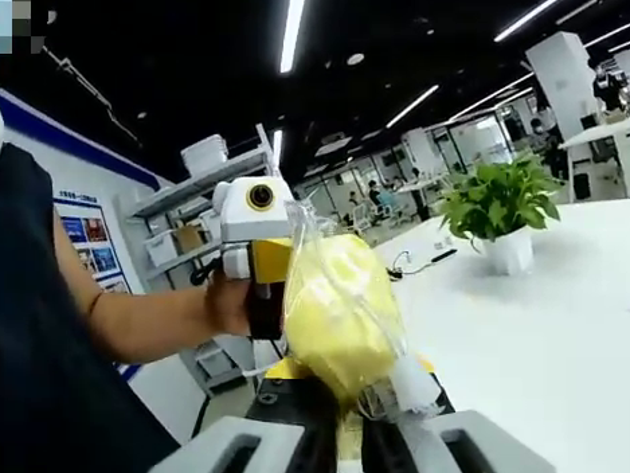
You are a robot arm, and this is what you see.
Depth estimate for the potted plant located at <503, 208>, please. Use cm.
57.7 cm
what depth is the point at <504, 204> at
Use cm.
59.0 cm
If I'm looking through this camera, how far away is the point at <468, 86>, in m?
4.653 m
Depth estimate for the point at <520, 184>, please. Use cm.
56.6 cm
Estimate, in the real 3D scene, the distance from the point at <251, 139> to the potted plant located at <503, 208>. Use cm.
433.2 cm
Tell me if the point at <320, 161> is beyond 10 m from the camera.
no
